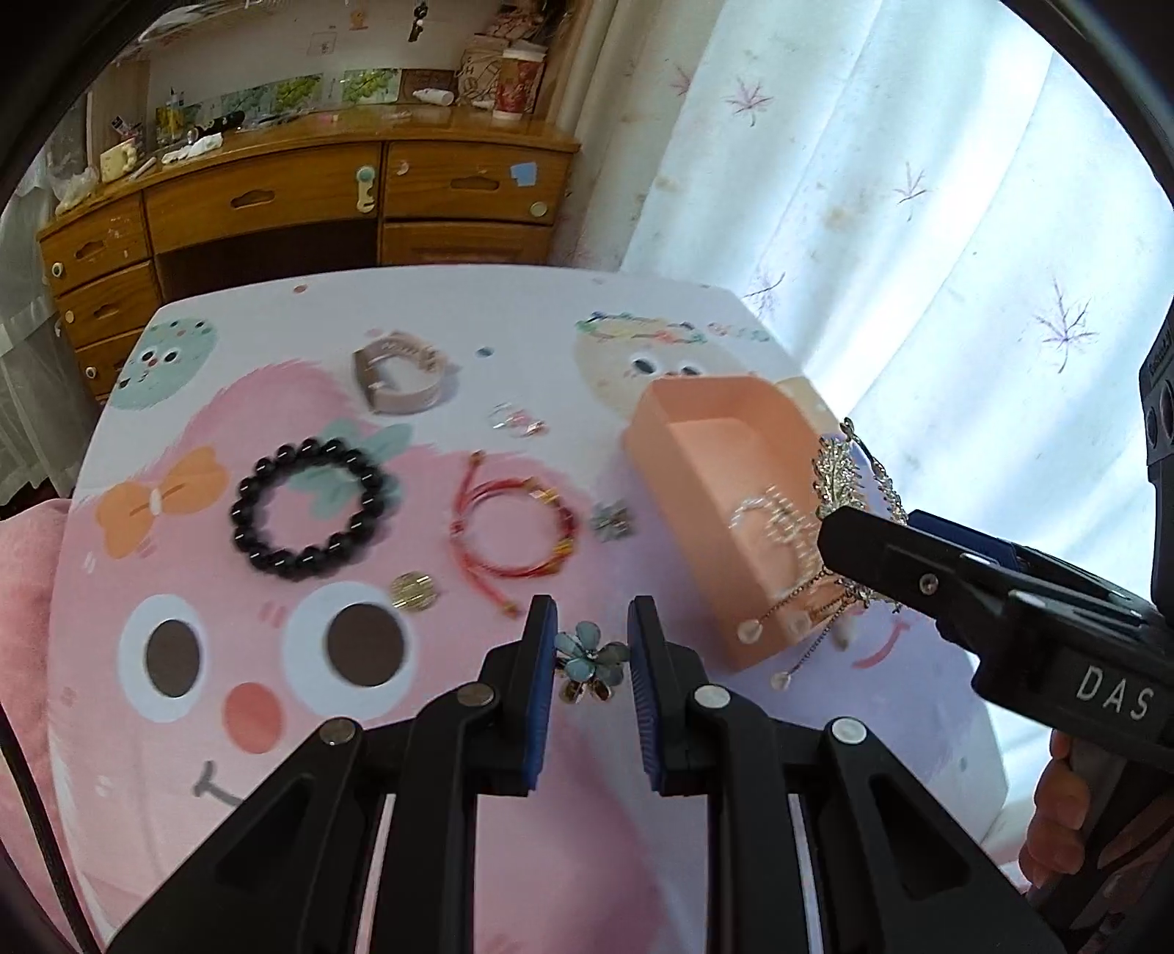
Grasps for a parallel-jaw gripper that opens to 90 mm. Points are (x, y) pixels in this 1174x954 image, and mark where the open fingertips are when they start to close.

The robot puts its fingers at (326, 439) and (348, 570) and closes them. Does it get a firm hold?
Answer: Yes

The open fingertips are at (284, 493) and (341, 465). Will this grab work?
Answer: No

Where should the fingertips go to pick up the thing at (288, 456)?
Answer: [[338, 492], [396, 464]]

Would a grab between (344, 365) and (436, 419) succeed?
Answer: Yes

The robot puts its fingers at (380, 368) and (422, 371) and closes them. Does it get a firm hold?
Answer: No

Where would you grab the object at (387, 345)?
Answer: [[340, 384], [460, 373]]

